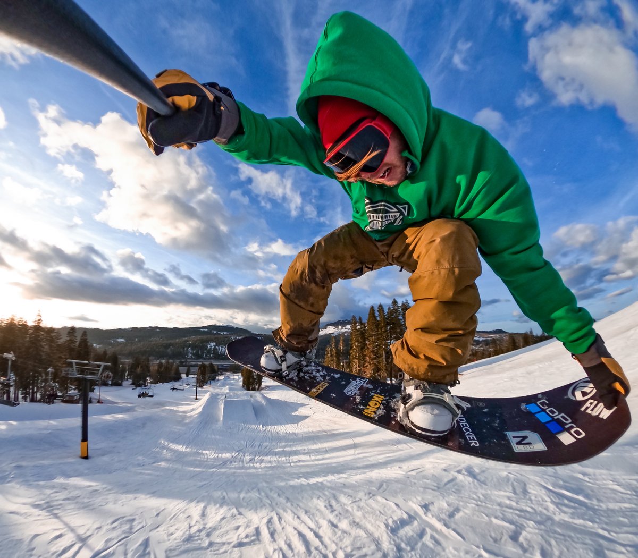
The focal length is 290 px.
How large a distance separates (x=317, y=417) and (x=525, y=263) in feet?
68.5

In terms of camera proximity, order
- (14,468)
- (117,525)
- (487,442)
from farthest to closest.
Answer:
(14,468)
(117,525)
(487,442)

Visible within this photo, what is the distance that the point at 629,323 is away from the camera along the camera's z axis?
24.8 m

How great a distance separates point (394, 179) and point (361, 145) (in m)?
0.35

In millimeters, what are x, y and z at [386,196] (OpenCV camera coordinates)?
(493, -597, 2141)

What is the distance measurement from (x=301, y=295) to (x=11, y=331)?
56.9 m

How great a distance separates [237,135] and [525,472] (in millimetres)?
5463

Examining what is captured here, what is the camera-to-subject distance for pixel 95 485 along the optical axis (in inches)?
280

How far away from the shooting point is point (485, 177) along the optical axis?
186 cm

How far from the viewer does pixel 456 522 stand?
3.11 m

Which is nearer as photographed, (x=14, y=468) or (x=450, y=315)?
(x=450, y=315)

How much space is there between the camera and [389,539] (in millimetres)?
2959

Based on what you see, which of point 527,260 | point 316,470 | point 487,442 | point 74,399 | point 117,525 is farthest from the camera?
point 74,399

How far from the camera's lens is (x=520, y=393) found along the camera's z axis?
667 inches

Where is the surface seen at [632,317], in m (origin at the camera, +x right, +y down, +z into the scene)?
(28.72, 3.53, 26.92)

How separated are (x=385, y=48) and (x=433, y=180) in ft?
2.65

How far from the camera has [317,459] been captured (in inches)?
378

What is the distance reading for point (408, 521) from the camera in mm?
3240

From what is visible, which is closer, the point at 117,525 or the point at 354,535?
the point at 354,535

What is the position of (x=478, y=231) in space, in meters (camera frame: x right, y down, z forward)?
(1.11, -0.33, 2.04)

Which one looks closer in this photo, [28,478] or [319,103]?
[319,103]

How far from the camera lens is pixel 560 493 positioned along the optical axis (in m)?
3.53

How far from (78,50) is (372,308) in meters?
35.2
